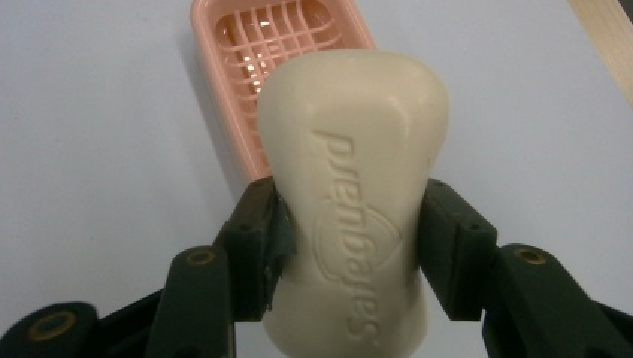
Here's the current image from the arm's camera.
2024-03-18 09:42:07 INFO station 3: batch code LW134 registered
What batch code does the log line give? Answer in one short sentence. The batch code in the log line is LW134.
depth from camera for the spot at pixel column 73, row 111 About 16.1 cm
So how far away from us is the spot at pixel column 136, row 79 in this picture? About 17.0 cm
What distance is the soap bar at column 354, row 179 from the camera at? About 8.0 cm
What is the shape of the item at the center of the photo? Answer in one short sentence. It is a rounded hourglass-like shape, narrower in the middle than at its ends.
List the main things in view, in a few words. Soap bar, pink soap dish, black gripper fingers, pale surface
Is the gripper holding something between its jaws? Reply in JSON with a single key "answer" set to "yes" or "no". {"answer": "yes"}
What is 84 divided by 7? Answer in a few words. It is 12
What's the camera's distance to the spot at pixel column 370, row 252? About 8.3 cm
